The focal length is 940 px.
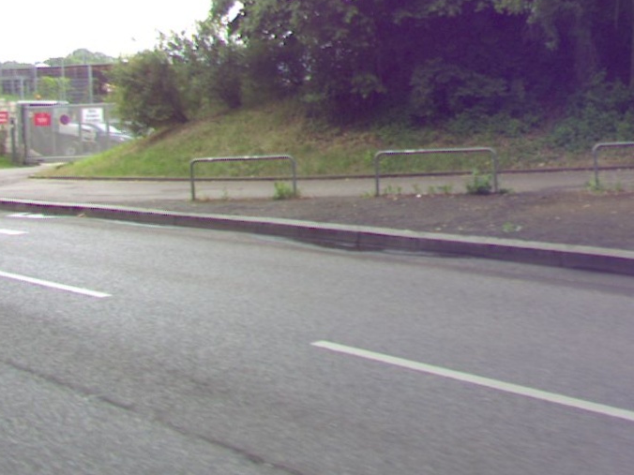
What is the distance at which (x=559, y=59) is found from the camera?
20.2 metres

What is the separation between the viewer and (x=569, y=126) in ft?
59.6

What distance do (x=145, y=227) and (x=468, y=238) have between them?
658 centimetres

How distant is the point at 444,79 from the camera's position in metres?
19.4

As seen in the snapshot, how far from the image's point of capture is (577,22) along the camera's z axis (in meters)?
20.3

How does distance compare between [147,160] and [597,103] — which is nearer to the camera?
[597,103]

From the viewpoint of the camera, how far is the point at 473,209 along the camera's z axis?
41.4ft

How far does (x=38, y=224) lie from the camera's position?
17.0 m

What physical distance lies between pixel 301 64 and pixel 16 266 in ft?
43.0

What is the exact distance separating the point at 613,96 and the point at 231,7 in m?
8.88

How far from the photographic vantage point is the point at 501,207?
1275 centimetres

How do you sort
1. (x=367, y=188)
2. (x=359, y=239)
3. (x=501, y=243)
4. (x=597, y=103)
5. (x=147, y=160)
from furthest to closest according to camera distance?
(x=147, y=160) > (x=597, y=103) > (x=367, y=188) > (x=359, y=239) > (x=501, y=243)

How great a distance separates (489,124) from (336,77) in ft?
13.2

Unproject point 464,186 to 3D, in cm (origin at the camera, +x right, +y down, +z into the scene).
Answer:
(217, -69, 1386)

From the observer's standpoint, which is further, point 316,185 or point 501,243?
point 316,185

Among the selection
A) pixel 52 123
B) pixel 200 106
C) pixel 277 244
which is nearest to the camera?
pixel 277 244

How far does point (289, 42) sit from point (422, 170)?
5174 mm

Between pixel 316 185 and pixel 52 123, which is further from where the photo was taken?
pixel 52 123

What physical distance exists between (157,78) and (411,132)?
7.75 m

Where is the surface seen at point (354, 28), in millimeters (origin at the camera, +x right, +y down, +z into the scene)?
(711, -4102, 19020)

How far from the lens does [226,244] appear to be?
12.6 m

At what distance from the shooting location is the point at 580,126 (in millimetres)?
17848

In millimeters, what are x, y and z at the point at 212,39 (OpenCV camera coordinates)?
(-2515, -4701, 23624)
